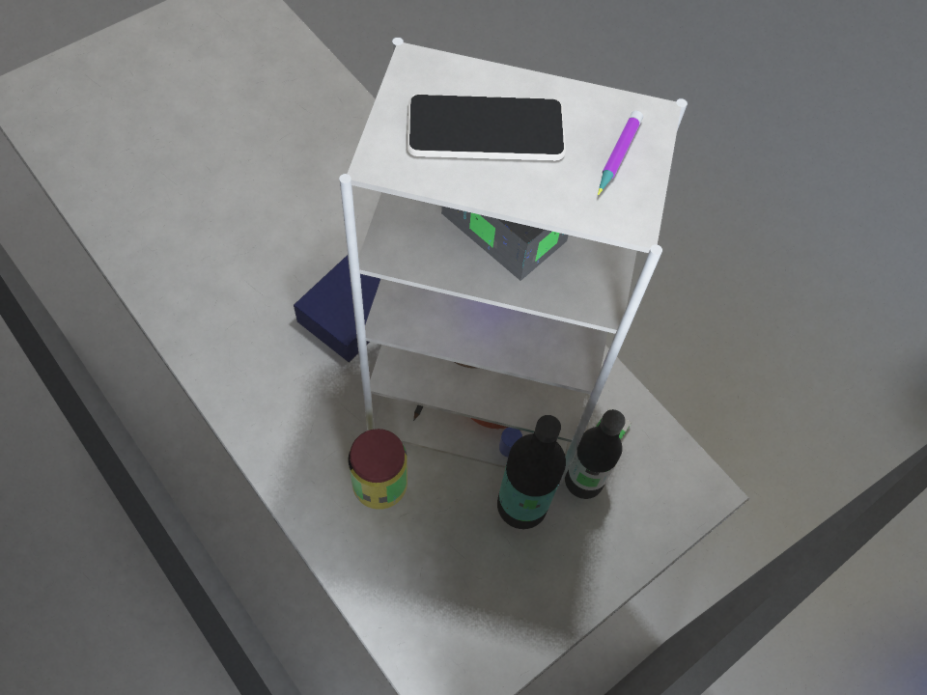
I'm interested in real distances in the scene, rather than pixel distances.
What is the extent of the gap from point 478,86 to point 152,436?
63.38 inches

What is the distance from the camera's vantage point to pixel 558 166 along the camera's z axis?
88.2 cm

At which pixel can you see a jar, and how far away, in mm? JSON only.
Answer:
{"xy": [379, 468], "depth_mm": 1264}

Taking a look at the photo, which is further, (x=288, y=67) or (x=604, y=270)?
(x=288, y=67)

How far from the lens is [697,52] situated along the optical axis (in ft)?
9.654

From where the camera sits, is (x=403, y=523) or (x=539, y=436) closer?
(x=539, y=436)

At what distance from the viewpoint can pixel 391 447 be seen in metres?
1.279

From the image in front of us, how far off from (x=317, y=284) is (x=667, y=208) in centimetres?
146.2

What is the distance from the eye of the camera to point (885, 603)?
215.1 centimetres

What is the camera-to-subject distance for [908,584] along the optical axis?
217.5 centimetres

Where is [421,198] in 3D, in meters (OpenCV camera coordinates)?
(-0.039, -0.139, 0.862)

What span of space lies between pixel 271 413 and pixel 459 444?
0.294m

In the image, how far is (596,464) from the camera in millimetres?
1267

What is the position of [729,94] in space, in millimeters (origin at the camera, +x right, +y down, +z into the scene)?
(825, -786, 2867)

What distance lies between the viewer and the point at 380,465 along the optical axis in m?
1.266

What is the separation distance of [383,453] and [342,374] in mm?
233

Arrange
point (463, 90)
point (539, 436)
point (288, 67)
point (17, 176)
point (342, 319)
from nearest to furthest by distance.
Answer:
point (463, 90) → point (539, 436) → point (342, 319) → point (288, 67) → point (17, 176)

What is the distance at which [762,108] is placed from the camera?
2846 mm

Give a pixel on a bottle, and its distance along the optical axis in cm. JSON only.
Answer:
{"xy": [532, 475], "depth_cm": 118.7}
